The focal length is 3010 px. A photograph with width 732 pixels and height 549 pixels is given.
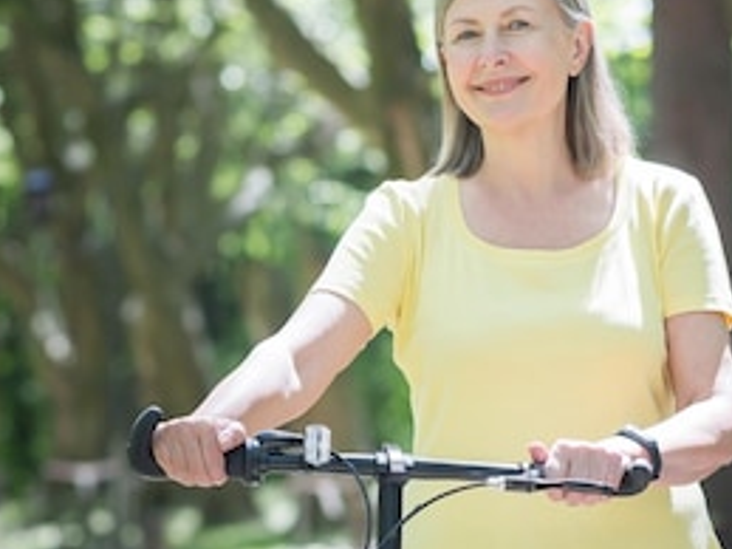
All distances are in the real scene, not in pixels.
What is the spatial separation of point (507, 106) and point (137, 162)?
32594mm

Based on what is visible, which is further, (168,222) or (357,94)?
(168,222)

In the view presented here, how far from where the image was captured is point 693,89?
2135cm

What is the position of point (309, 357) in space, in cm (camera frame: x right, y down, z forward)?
(-8, 12, 426)

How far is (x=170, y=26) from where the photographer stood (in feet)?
114

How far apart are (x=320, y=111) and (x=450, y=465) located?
101 ft

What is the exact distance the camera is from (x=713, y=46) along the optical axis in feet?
70.2

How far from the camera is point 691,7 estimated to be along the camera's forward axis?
2132 cm

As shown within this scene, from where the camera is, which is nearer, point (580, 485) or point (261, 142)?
point (580, 485)

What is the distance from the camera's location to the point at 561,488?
12.8 ft

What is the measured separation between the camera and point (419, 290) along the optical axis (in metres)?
4.41

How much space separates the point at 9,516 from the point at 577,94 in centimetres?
4079

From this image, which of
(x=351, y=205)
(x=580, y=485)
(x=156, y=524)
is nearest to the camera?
(x=580, y=485)

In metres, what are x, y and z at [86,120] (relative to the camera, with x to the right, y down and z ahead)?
(-3.34, -1.84, 35.99)

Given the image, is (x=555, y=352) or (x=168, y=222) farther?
(x=168, y=222)

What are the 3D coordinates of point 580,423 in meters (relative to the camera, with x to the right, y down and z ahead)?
(0.30, 0.21, 4.24)

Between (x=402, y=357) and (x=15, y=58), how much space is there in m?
34.0

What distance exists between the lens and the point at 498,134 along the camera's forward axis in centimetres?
442

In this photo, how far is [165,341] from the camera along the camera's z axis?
35333 millimetres

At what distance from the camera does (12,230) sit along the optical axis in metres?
48.2

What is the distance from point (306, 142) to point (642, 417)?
31.0 meters

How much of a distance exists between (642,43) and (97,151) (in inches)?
453

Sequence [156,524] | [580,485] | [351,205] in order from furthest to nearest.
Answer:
[351,205]
[156,524]
[580,485]
